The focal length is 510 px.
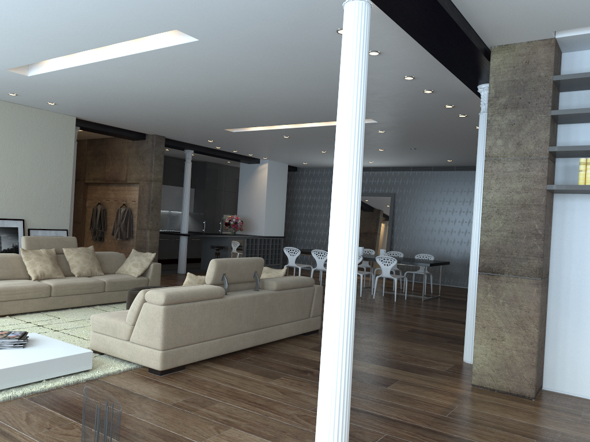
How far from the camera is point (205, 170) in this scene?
15.0m

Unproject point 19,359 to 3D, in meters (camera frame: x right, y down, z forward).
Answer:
(-2.08, 1.05, 3.86)

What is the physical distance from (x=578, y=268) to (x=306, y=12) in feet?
10.3

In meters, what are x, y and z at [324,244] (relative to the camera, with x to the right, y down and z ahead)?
(0.86, 0.69, 14.78)

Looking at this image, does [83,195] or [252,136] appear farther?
[83,195]

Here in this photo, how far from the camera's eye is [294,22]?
4208 millimetres

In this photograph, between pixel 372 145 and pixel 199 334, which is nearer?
pixel 199 334

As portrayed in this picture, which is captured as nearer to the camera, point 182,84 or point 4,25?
point 4,25

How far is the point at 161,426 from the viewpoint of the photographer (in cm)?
325

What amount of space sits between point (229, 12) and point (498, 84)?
2371 mm

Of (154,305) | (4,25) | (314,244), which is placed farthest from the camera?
(314,244)

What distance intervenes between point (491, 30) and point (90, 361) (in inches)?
167

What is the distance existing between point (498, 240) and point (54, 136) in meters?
7.49

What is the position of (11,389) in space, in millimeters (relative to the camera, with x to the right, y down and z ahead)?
(-2037, 1217, 3676)

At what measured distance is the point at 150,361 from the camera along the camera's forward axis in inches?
169

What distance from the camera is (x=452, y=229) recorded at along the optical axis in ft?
41.7

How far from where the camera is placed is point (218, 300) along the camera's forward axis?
4781 mm

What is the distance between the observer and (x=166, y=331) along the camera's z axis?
427cm

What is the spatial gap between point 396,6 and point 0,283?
219 inches

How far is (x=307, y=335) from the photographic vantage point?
6128mm

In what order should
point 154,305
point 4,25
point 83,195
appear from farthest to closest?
point 83,195 → point 4,25 → point 154,305

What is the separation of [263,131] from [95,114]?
2.91m

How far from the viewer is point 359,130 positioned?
2849mm
